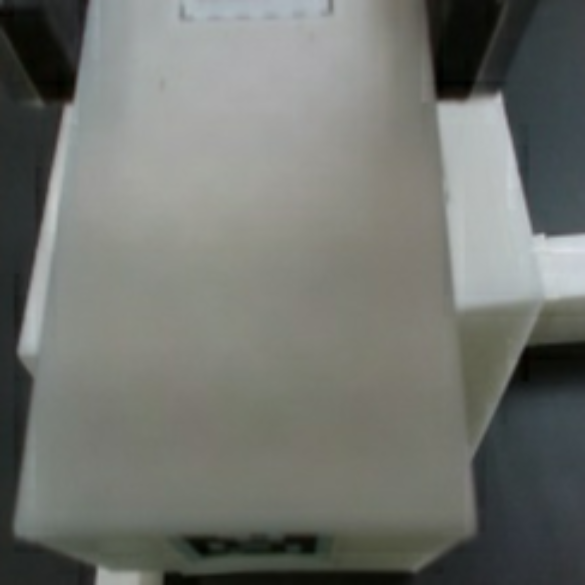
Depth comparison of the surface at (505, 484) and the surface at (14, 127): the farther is the surface at (14, 127).
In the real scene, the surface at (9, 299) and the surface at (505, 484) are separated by 29.4cm, point to point.
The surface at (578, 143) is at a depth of 26.5cm.
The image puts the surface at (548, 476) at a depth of 21.2cm.
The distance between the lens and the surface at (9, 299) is 26.5cm.
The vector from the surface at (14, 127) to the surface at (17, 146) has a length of 1.2cm.
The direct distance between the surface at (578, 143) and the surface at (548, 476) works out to 12.6cm.
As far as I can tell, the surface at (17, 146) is 30.1cm from the camera.
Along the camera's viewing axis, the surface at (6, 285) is 26.8cm out.
